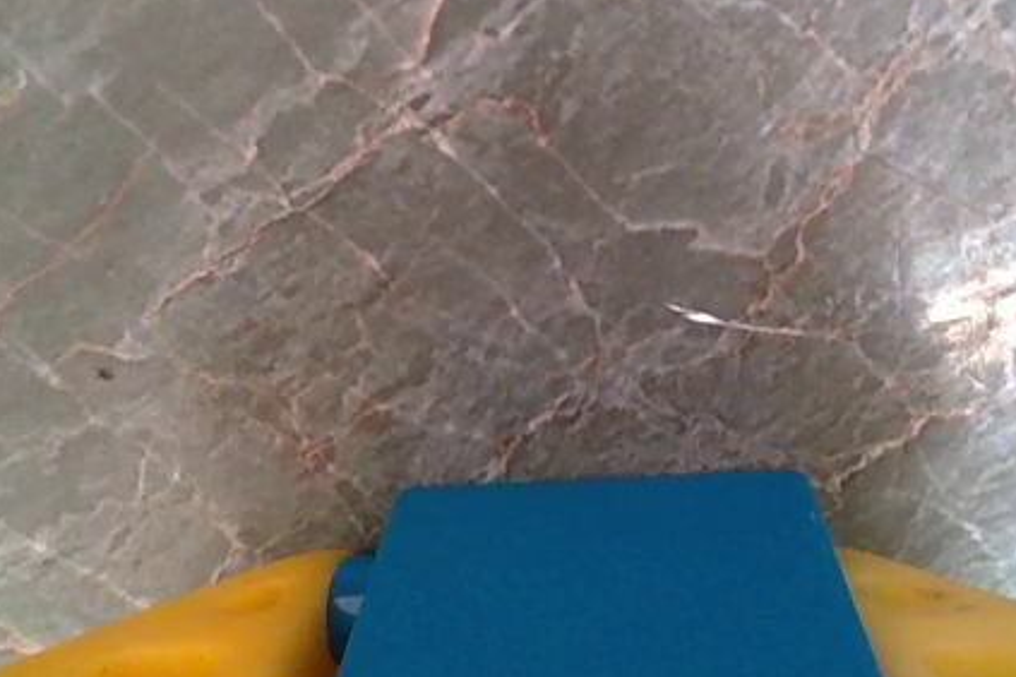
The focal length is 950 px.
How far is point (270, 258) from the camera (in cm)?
8.1
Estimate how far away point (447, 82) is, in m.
0.077
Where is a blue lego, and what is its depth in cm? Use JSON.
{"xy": [589, 649], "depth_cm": 6.8}
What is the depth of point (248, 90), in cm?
7.7
